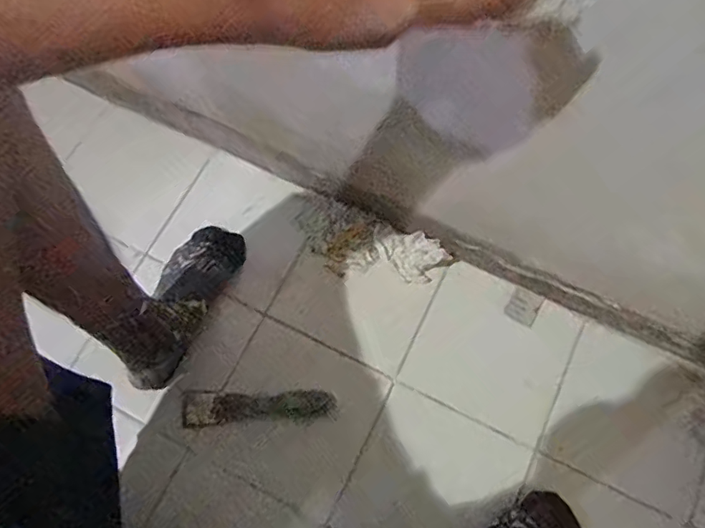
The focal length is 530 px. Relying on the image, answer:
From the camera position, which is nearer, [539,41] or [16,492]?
[539,41]

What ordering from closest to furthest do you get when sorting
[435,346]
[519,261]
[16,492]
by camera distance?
[16,492], [519,261], [435,346]

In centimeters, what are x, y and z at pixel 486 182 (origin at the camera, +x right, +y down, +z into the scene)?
(14.1, -8.6, 55.6)

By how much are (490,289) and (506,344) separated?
8.0cm

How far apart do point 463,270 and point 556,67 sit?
418mm

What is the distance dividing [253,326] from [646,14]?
0.59 m

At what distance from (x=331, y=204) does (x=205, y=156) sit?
216 mm

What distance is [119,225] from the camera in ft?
2.68

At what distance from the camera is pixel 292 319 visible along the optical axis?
75.3 cm

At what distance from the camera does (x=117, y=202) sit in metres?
0.82

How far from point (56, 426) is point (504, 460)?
0.52 meters

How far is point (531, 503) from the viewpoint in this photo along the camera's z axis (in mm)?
654

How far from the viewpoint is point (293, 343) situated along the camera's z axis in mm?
742

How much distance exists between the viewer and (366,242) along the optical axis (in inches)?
30.38

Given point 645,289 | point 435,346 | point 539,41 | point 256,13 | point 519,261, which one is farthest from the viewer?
point 435,346

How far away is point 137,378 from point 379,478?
1.100ft

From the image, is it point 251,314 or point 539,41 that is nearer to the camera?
point 539,41

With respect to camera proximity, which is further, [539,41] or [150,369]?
[150,369]

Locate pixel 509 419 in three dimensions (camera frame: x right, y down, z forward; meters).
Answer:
(0.211, 0.210, 0.714)

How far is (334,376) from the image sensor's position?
72.4 centimetres

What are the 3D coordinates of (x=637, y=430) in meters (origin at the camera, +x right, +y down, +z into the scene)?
(0.388, 0.227, 0.722)

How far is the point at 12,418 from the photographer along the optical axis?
443 millimetres

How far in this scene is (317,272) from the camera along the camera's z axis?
77.1 centimetres
